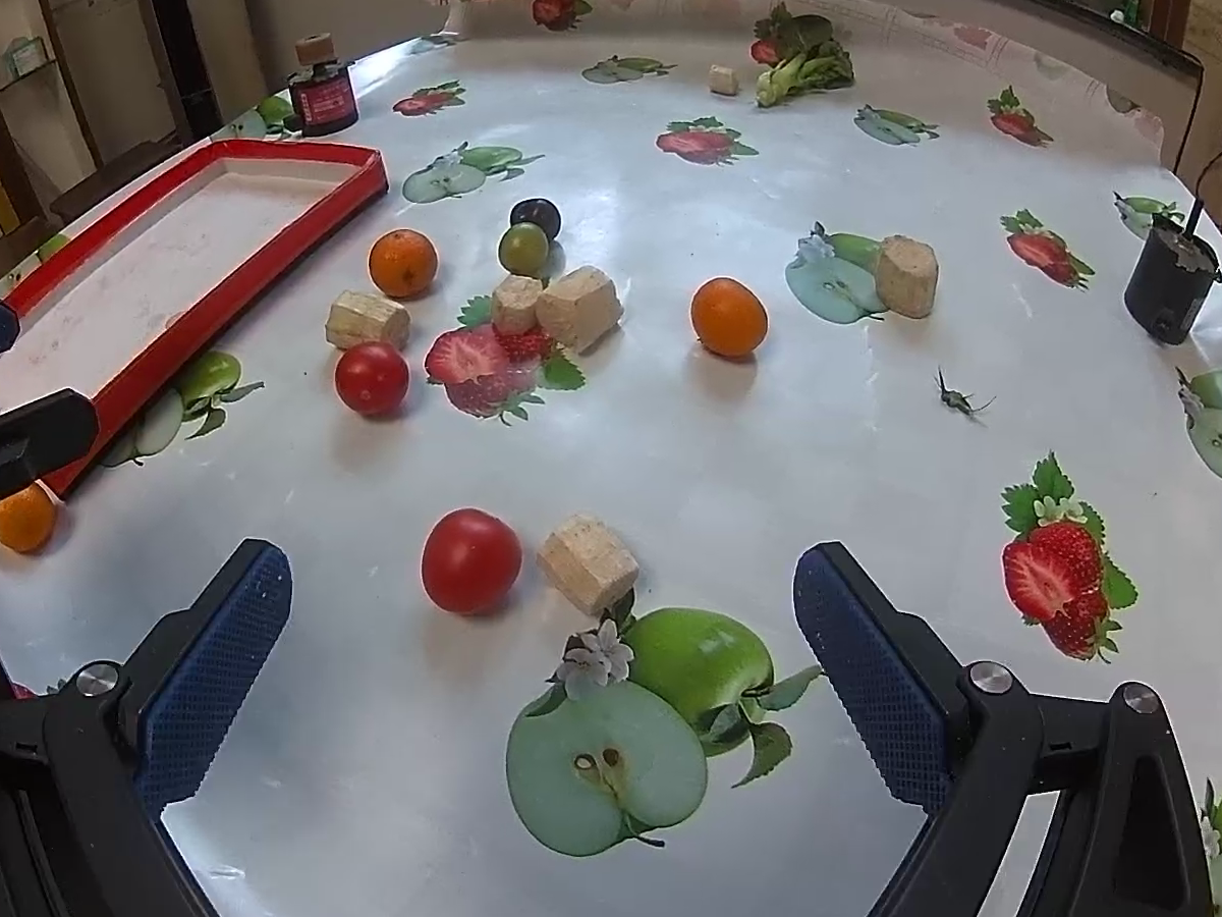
> Which side of the image would the red tomato near (474, 555) move toward on its way to the green fruit near (701, 661), the left or the right?
Right
> Is the 20 mm opening of the gripper too small for the red tomato near (474, 555)?
Yes
> To move the green fruit near (701, 661) onto the spot where the beige block near (581, 555) is, which way and how far in camera left/right, up/down and forward/back? Measure in millimeters.
Left by 38 mm, up by 34 mm and forward by 10 mm
> Given a 46 mm finger opening, is the beige block near (581, 555) too wide?
No
